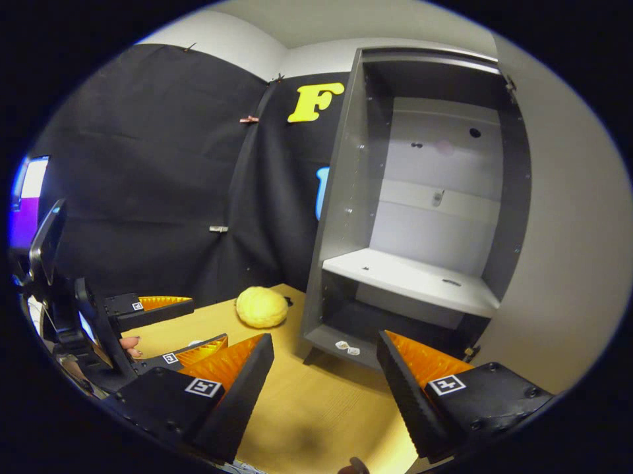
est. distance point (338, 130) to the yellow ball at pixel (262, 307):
563 millimeters
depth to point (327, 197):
368 millimeters
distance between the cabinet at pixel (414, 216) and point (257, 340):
532 millimeters
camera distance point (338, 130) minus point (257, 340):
228 millimeters
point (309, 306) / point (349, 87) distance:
537 millimeters
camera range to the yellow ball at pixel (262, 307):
589 millimeters
